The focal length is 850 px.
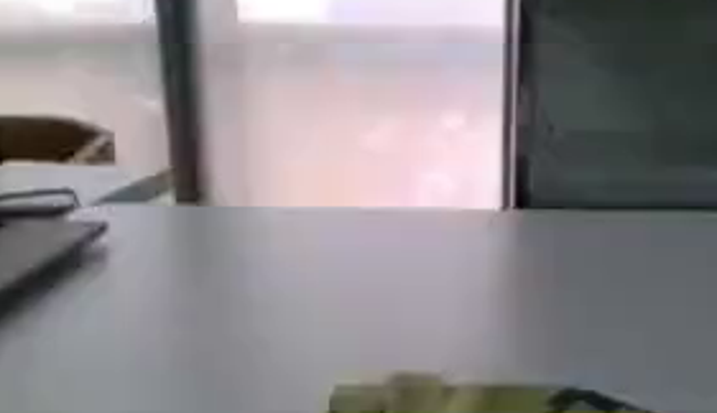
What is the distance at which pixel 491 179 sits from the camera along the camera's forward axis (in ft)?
5.78

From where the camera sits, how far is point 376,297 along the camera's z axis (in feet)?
1.43

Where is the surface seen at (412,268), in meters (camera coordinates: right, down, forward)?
(0.032, 0.037, 0.488)

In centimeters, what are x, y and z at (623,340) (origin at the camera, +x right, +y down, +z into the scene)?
(11.8, 5.9, 36.0)

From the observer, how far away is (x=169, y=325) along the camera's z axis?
1.313 feet

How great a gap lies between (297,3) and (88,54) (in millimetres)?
477

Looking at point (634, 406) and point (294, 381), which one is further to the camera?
point (294, 381)

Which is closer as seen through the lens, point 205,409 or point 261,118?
point 205,409

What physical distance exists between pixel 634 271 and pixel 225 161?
148.8cm

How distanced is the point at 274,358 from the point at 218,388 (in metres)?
0.04

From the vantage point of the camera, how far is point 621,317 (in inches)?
15.38

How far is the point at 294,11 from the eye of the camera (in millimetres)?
1795

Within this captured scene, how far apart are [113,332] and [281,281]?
4.02 inches

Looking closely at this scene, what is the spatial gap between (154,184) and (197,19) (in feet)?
3.55

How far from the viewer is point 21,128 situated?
71.04 inches

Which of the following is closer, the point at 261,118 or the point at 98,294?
the point at 98,294

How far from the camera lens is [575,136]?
1.46 meters

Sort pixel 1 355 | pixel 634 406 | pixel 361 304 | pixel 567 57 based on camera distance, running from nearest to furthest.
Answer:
pixel 634 406 → pixel 1 355 → pixel 361 304 → pixel 567 57

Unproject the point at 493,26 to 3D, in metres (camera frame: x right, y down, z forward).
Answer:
(0.271, -0.350, 1.702)

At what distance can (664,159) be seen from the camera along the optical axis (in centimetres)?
124.1

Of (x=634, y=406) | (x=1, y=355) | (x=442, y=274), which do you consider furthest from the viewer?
(x=442, y=274)

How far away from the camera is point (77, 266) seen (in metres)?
0.51

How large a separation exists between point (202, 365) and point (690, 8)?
1.31 meters
